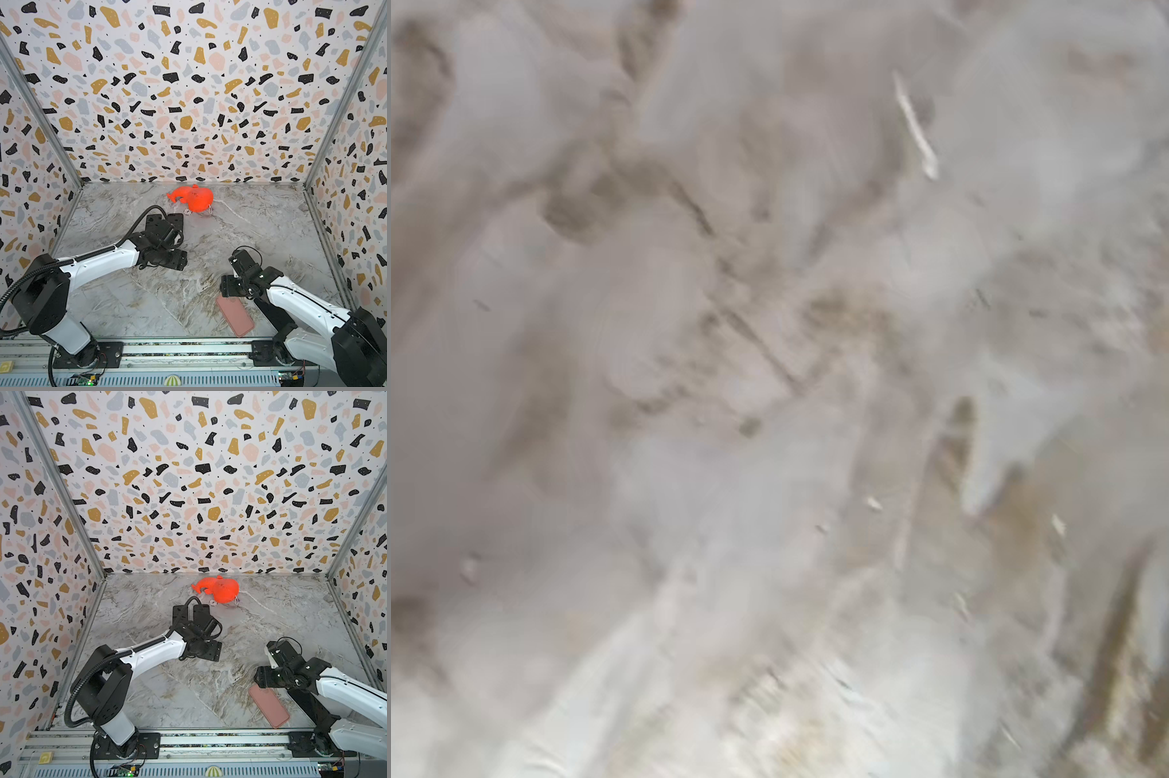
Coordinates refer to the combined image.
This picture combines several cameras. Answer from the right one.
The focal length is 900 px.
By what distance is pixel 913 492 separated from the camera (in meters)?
0.183

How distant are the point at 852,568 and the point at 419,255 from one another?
0.095 metres

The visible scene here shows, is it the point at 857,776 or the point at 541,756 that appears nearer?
the point at 541,756

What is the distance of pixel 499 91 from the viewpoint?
149 millimetres

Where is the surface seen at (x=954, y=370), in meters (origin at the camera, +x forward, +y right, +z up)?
(0.186, 0.030, 0.002)

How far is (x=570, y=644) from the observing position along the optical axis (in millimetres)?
154

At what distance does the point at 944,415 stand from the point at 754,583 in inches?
1.88

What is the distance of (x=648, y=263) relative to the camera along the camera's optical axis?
0.527ft

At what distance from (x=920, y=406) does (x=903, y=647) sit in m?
0.043

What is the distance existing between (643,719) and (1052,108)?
132 millimetres

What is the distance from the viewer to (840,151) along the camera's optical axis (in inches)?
6.95

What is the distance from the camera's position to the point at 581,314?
0.155 meters

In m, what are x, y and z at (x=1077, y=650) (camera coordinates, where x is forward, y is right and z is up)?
(0.198, 0.056, -0.050)

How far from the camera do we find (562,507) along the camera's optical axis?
0.504 ft

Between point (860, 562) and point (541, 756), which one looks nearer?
point (541, 756)

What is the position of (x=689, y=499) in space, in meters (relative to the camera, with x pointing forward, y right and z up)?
(0.164, -0.018, -0.019)

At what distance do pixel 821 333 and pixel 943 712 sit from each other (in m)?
0.073

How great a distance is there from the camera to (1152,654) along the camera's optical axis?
20.6cm

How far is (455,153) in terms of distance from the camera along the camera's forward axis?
0.146 meters

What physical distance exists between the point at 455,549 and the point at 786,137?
90mm
